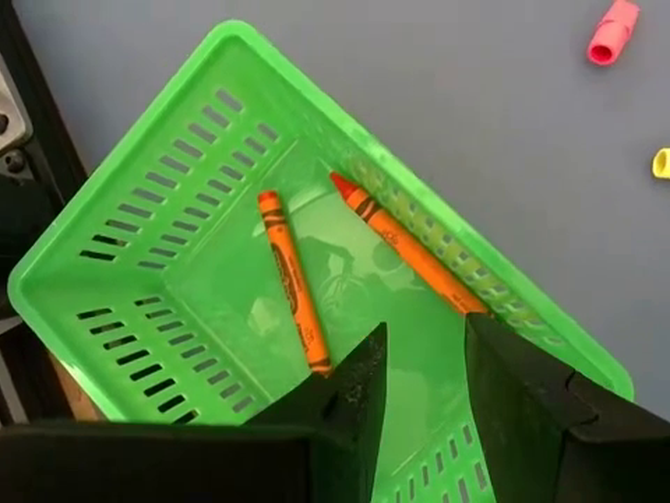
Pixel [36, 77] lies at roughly 0.22 m from the camera.
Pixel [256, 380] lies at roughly 0.19 m from the camera.
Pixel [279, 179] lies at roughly 0.19 m from the camera.
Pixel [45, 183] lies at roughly 0.20 m from the camera.
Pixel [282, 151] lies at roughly 0.19 m from the camera.
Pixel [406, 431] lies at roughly 0.17 m from the camera.
